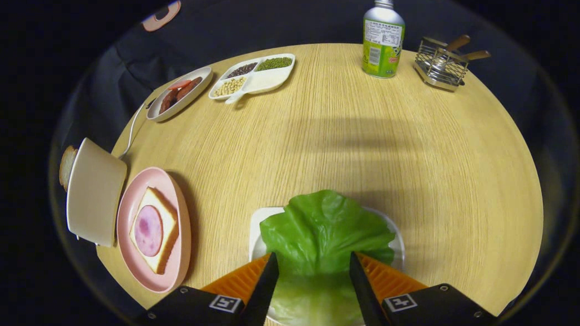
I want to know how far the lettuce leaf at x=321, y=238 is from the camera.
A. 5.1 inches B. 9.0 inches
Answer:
A
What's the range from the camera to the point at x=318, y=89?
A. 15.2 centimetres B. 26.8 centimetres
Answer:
B
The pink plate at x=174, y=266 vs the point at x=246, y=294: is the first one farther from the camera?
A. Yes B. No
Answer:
A
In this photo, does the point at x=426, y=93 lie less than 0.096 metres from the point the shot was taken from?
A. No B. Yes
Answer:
A
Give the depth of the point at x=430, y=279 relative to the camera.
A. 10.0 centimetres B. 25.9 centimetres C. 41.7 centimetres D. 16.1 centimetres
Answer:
A
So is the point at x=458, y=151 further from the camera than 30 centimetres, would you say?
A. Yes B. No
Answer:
B
